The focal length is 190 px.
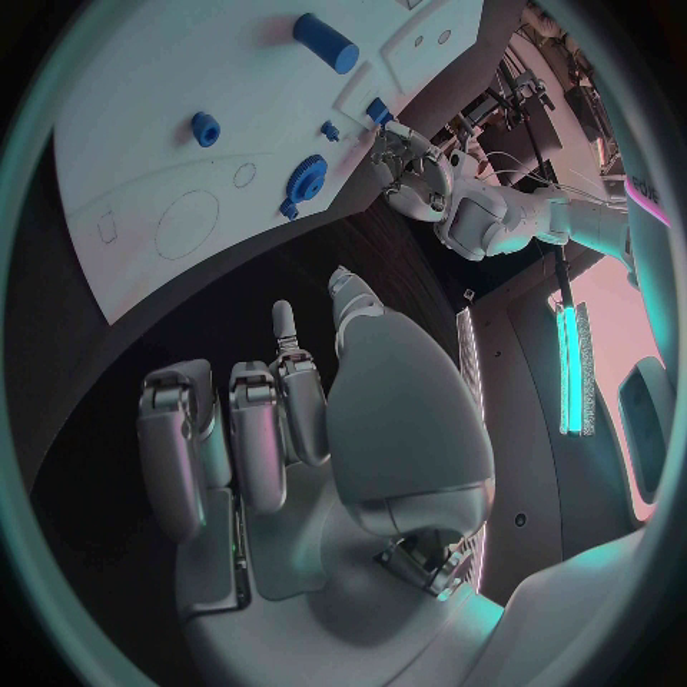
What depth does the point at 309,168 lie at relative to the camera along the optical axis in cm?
19.3

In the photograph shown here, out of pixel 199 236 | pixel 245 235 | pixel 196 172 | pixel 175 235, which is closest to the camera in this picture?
pixel 196 172

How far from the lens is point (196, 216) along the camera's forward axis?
12.8 centimetres

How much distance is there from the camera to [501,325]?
1.750m

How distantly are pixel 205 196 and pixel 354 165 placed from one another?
0.278 metres

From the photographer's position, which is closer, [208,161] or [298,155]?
[208,161]

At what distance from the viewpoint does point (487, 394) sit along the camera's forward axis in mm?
1463

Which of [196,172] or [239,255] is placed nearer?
[196,172]

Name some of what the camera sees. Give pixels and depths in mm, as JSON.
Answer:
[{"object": "gear", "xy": [304, 176], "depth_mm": 197}]

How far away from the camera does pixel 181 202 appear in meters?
0.102

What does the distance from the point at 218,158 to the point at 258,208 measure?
0.361ft

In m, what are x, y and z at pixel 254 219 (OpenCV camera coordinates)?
(-0.107, -0.126, 0.209)

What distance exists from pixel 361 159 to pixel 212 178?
0.945 feet

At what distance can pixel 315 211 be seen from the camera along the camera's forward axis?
347 mm

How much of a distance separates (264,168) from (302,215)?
0.562 ft

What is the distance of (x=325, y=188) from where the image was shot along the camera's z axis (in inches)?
11.59

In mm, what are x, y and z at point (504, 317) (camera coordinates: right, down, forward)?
(1958, -258, 1772)

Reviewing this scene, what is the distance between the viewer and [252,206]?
0.613ft
